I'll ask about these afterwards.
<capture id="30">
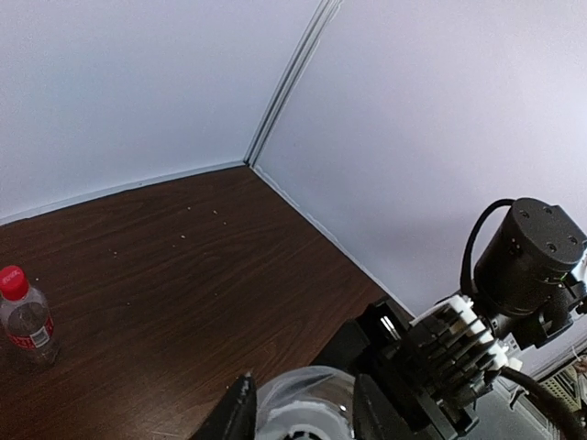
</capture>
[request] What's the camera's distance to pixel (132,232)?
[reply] 501 mm.
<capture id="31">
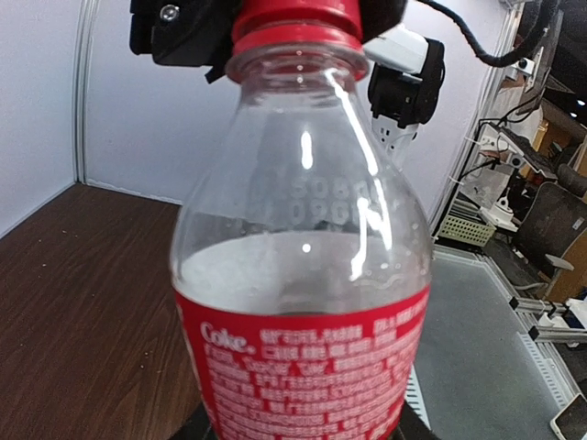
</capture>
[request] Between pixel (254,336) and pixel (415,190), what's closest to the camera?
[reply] Pixel (254,336).
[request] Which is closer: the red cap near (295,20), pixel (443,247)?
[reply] The red cap near (295,20).
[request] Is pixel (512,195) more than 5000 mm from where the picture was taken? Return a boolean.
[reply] False
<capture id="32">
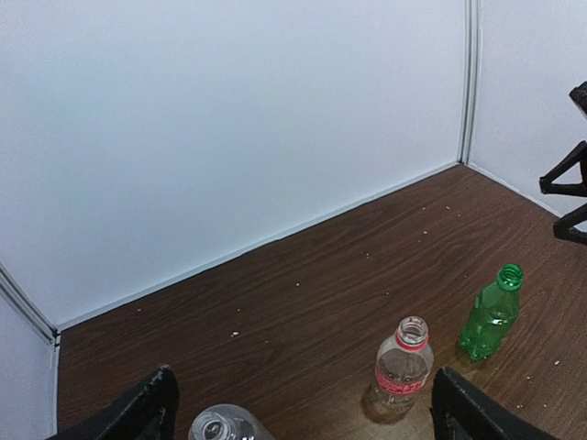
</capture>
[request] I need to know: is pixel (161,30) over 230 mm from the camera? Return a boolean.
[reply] True
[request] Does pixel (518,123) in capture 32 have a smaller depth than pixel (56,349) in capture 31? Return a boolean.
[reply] False
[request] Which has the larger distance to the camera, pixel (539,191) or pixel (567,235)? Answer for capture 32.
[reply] Pixel (539,191).
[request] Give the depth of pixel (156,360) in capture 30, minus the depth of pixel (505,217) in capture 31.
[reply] -799 mm.
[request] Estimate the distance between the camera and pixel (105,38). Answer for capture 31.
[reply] 568 mm.
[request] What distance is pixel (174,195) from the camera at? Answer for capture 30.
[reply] 624 mm.
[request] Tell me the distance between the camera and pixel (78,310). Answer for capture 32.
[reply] 522 mm.
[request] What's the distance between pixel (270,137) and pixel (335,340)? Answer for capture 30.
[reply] 773 mm.
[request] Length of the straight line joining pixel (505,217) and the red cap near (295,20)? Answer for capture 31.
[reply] 1433 mm.
